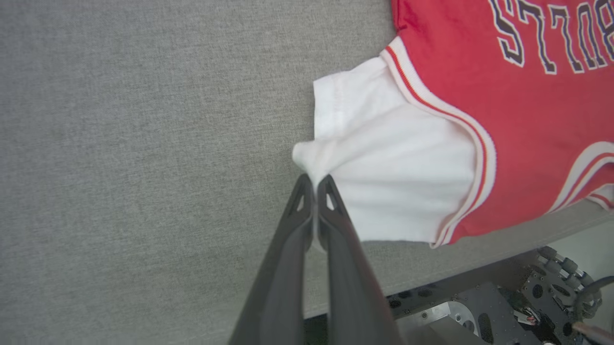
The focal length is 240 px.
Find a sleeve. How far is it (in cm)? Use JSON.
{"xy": [393, 182], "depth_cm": 14.7}
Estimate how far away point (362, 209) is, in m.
0.149
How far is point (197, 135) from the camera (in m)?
0.135
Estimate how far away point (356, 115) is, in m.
0.149
